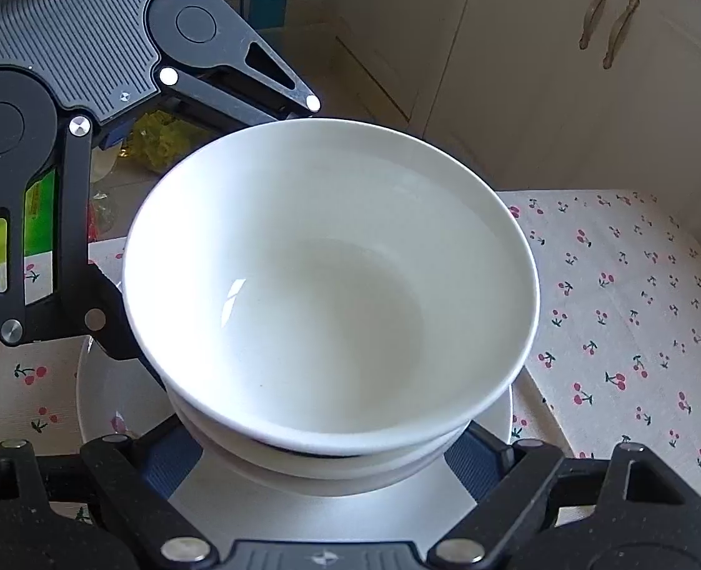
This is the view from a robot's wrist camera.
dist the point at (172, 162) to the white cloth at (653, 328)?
103.2 centimeters

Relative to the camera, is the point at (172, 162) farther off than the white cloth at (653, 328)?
yes

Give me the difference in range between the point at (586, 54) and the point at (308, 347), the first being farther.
49.7 centimeters

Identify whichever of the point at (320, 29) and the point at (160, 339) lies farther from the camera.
the point at (320, 29)

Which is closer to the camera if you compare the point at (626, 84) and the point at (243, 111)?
the point at (243, 111)

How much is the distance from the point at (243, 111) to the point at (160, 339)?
10.8 centimeters

